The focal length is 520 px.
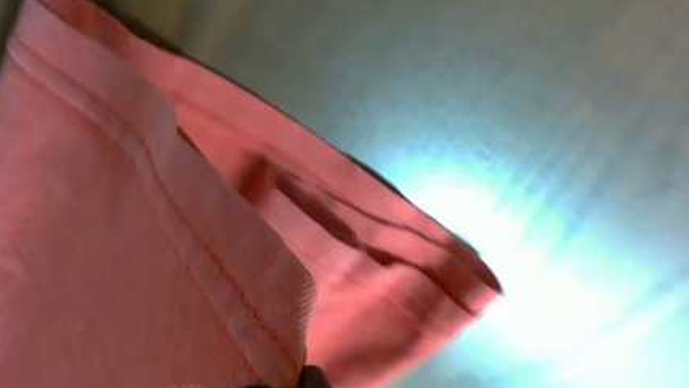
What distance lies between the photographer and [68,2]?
0.149 m

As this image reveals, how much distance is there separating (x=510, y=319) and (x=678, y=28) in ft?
0.426

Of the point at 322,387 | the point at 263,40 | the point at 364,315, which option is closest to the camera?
the point at 322,387

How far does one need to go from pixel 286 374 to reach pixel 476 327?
16.5 cm

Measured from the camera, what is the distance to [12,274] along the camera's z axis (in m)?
0.183

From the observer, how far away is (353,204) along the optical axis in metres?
0.201

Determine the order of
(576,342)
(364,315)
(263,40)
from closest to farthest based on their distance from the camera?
(263,40) → (364,315) → (576,342)

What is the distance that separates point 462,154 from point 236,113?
0.275 ft

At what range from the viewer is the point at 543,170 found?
20.7 cm

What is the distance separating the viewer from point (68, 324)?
19.4 centimetres

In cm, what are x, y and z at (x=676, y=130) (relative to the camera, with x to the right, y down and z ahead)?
(12.3, -2.3, 20.9)

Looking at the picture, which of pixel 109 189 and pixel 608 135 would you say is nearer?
pixel 109 189

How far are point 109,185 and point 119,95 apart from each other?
0.032 m

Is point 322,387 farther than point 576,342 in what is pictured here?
No

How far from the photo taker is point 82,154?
168mm

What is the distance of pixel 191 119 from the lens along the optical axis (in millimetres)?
174

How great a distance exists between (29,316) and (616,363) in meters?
0.273

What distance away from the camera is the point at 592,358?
265 mm

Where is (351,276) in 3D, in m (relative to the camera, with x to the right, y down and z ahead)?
(0.002, 0.034, 0.214)

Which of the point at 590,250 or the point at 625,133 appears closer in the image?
the point at 625,133

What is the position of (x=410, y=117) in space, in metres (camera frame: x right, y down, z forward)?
(0.023, -0.026, 0.187)

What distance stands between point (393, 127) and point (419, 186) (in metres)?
0.027

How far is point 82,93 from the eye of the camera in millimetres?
160
